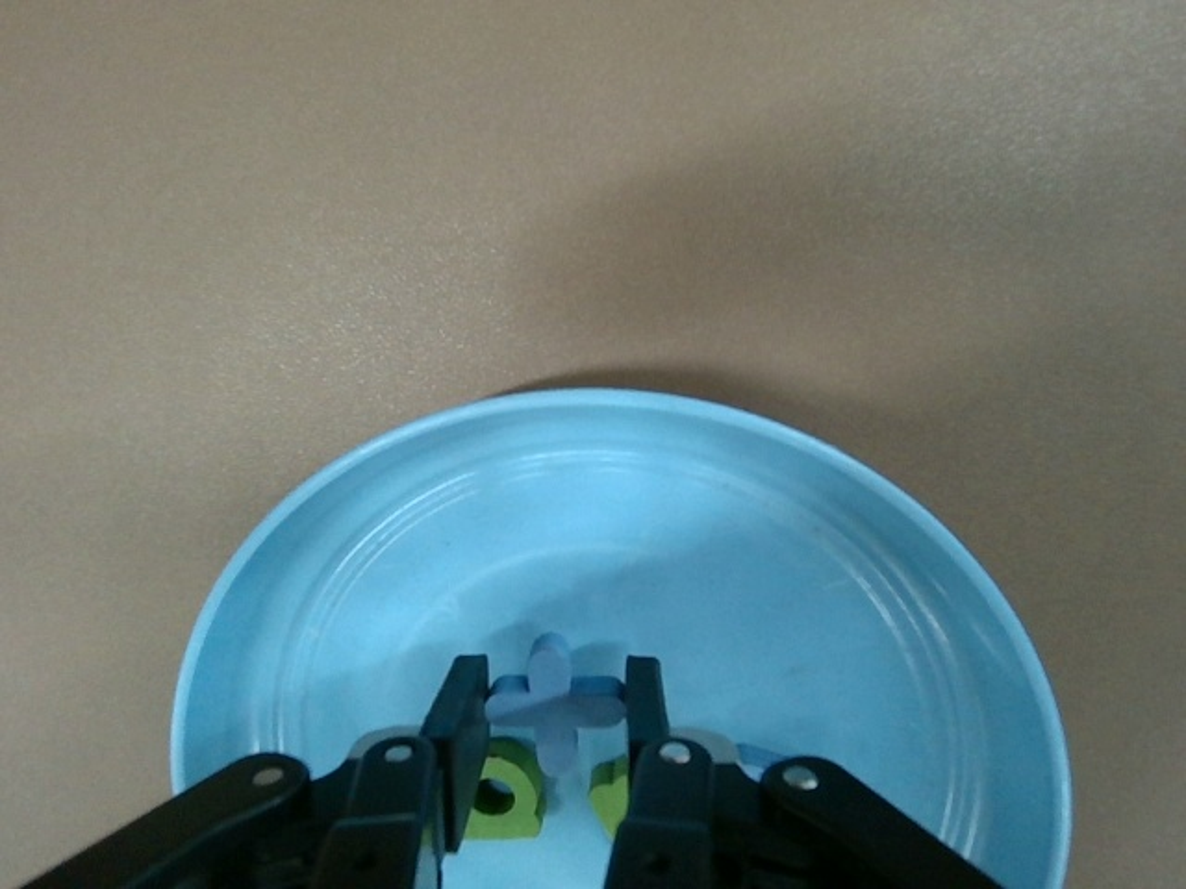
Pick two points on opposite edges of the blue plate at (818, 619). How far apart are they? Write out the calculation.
True size ~ 16.8 cm
Edge pixels: (226, 569), (1040, 665)
Size in the image = sqrt((1040 - 226)**2 + (665 - 569)**2) = 820 px
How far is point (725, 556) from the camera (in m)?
0.17
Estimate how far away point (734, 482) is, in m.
0.16
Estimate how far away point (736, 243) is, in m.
0.16
